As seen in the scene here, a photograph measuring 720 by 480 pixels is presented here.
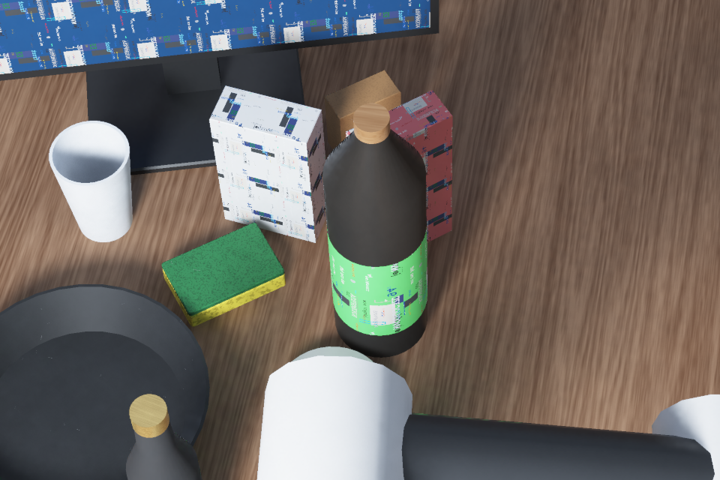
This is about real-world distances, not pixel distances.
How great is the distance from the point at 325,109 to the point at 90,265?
0.292m

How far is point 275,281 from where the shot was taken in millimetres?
1888

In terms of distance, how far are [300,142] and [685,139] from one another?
42.4cm

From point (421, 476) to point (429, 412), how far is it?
559 millimetres

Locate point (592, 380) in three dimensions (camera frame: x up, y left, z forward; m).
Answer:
(-0.130, -0.214, 1.834)

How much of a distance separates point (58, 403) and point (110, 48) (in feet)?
1.170

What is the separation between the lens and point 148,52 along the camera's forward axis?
1.953 m

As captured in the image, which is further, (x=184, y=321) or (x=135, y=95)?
(x=135, y=95)

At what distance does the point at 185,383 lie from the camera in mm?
1832

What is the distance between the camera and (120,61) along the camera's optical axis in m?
1.959

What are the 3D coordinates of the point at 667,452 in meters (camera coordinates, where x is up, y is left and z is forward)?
(-0.145, -0.209, 1.353)

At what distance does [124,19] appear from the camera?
6.259 feet

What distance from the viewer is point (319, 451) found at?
123.0 cm

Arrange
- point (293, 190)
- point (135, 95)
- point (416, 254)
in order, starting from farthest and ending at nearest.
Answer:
point (135, 95) > point (293, 190) > point (416, 254)

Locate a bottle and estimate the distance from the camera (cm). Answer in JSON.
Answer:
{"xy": [377, 236], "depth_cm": 168.8}

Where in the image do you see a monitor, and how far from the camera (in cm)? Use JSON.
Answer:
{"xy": [187, 58], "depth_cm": 196.7}

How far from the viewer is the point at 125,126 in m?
2.005

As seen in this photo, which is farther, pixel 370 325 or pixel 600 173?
pixel 600 173

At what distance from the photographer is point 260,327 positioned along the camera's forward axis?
1.879 metres
